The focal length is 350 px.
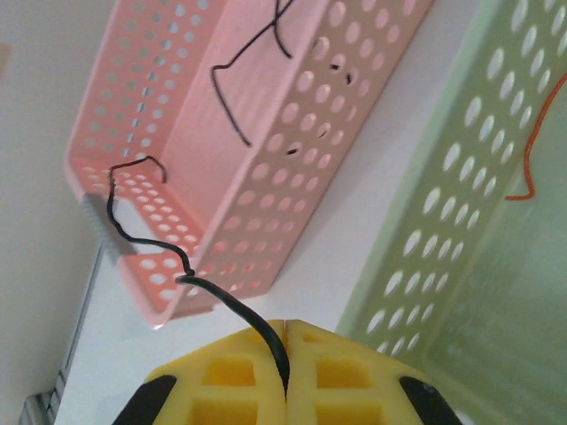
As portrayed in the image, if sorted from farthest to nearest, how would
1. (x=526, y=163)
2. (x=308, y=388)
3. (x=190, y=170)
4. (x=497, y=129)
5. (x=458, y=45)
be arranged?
(x=190, y=170) > (x=458, y=45) > (x=526, y=163) > (x=497, y=129) > (x=308, y=388)

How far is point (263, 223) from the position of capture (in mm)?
192

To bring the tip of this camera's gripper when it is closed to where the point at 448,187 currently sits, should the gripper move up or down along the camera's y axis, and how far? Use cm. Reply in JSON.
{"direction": "up", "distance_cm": 4.2}

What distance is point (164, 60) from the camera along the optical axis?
302 mm

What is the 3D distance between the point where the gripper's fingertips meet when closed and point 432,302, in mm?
86

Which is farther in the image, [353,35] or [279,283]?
[279,283]

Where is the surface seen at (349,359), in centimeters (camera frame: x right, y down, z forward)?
(1.4, 3.0, 7.1)

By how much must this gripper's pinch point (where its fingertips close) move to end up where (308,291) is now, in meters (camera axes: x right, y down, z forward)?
(0.015, 0.016, 0.123)

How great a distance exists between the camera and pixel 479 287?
15.5 cm

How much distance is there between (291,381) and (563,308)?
0.132m

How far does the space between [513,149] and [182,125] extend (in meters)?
0.272

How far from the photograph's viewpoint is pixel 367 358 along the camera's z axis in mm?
71

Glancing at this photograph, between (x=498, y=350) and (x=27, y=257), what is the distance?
528 millimetres

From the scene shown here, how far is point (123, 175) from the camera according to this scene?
31.2 centimetres

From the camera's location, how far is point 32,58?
38.6 cm

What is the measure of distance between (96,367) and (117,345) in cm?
5.7

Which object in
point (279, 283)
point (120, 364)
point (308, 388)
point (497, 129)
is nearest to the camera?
point (308, 388)

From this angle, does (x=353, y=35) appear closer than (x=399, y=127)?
Yes

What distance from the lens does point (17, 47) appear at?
374 mm

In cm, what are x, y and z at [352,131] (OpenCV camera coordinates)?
(4.1, -4.7, 20.1)

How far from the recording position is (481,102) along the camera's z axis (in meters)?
0.110

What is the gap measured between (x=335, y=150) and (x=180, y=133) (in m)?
0.183

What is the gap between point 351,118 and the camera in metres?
0.195

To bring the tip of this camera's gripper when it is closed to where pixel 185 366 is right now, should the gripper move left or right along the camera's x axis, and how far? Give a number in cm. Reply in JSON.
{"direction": "left", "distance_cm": 2.0}

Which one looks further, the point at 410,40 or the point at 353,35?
the point at 410,40

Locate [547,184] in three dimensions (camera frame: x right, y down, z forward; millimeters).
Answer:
(109, -11, 142)

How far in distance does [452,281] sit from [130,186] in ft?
0.854
